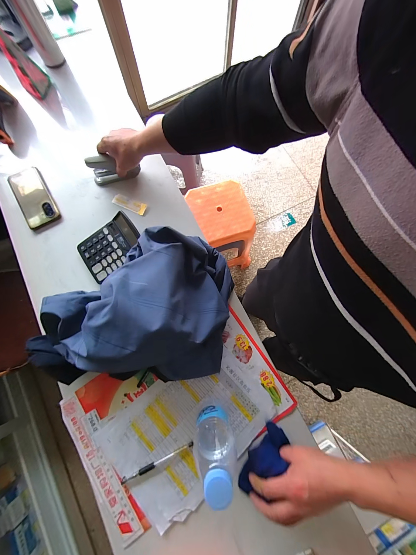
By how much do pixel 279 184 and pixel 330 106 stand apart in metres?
1.465

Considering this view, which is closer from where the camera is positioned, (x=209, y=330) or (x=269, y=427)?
(x=209, y=330)

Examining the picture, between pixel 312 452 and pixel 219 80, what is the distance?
0.600 m

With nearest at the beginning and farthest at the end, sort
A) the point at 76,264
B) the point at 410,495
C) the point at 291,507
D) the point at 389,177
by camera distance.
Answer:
the point at 389,177
the point at 410,495
the point at 291,507
the point at 76,264

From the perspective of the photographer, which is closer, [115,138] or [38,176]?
[115,138]

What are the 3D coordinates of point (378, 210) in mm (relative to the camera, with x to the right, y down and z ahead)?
(133, -52, 161)

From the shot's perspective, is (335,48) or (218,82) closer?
(335,48)

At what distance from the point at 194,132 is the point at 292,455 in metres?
0.595

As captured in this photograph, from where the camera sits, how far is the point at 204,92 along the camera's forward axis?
0.320 m

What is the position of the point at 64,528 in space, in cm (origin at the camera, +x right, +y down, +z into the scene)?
(-66.2, 115.4, 94.8)

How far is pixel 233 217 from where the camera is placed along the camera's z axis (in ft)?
2.996

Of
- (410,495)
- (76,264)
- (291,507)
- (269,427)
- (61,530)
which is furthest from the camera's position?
(61,530)

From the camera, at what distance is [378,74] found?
0.144 metres

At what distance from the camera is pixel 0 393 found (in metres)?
0.983

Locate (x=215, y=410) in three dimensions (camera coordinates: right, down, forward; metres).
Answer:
(0.013, 0.230, 0.357)

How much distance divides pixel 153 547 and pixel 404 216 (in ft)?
2.024

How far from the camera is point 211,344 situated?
382mm

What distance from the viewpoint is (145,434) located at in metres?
0.412

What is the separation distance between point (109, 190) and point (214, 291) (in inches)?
15.20

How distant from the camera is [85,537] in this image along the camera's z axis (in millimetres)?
977

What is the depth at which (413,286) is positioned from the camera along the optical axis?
16.0 cm

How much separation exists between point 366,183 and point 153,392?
47.4 centimetres

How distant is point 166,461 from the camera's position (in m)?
0.400
